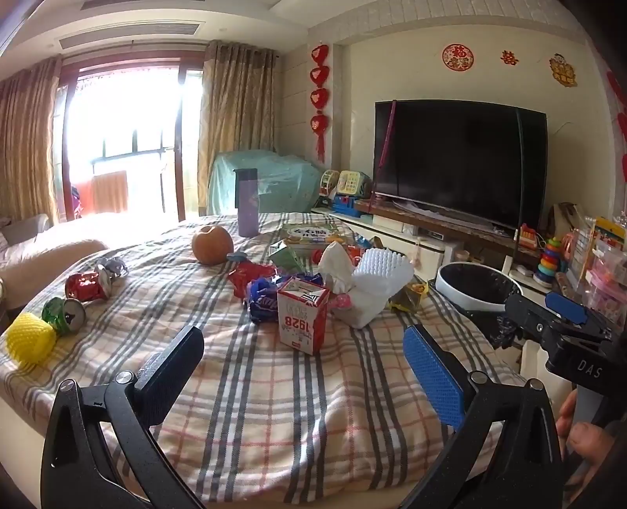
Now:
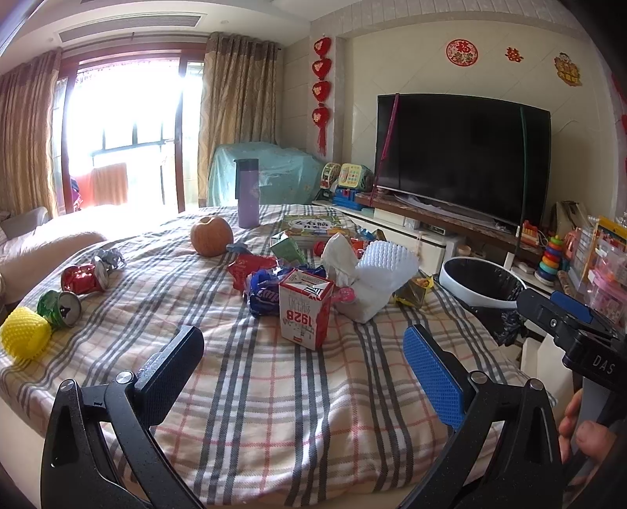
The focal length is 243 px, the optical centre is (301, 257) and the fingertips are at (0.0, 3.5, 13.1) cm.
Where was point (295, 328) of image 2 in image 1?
[294, 333]
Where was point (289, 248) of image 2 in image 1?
[287, 256]
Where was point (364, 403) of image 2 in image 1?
[360, 405]
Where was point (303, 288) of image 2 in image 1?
[300, 295]
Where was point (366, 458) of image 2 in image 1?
[362, 456]
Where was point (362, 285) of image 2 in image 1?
[358, 291]
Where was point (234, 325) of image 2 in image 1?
[234, 331]
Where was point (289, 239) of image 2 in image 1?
[287, 247]
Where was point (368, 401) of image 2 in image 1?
[363, 403]
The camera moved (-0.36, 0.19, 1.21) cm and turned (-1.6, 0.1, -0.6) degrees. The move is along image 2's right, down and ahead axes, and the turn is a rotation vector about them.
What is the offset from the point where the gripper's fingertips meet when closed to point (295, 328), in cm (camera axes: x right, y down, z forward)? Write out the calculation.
Match in image 1: (294, 333)
Lens distortion: small
With the camera's turn undone = (294, 333) rotated by (1.6, -0.1, 0.6) degrees = (293, 326)
Shift in x = 293 - 295 = -2 px, too small to triangulate
Estimated depth ≈ 26.1 cm
Right of the camera ≈ -0.6 cm
Down from the camera ≈ 7.8 cm
Offset = (right, down, depth) - fingertips = (-0.6, 7.8, 26.1) - (0.0, 3.5, 13.1) = (-0.6, 4.3, 13.0) cm
If I closed now, would that point be between the fingertips? no
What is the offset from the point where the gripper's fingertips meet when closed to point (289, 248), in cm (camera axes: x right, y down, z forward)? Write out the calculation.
Match in image 1: (287, 256)
Lens distortion: small
With the camera's turn undone = (287, 256) rotated by (1.6, -0.1, 0.6) degrees = (287, 249)
Shift in x = 287 - 289 = -2 px, too small to triangulate
Estimated depth ≈ 35.6 cm
Right of the camera ≈ -1.9 cm
Down from the camera ≈ -1.4 cm
Offset = (right, down, depth) - fingertips = (-1.9, -1.4, 35.6) - (0.0, 3.5, 13.1) = (-1.9, -4.9, 22.5) cm
If I closed now, would that point be between the fingertips? no
